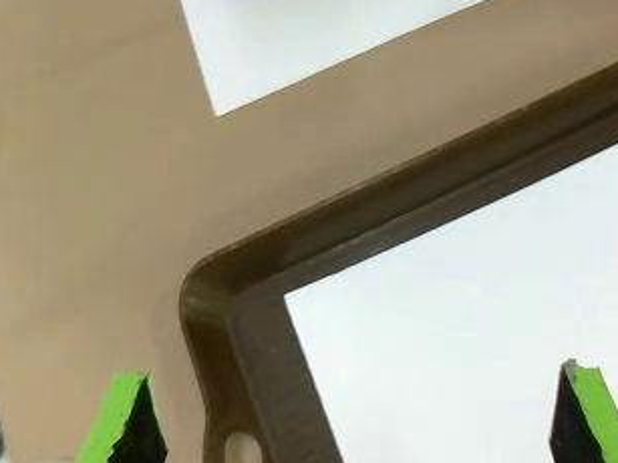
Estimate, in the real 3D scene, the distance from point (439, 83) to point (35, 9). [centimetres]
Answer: Around 36.9cm.
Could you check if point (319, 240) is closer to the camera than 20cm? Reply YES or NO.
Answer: NO
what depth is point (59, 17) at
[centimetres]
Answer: Around 57.9cm.
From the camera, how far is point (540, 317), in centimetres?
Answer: The camera is 38.4cm from point (540, 317).
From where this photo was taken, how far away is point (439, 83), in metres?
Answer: It's 0.456m away.
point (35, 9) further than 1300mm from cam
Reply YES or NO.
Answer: NO
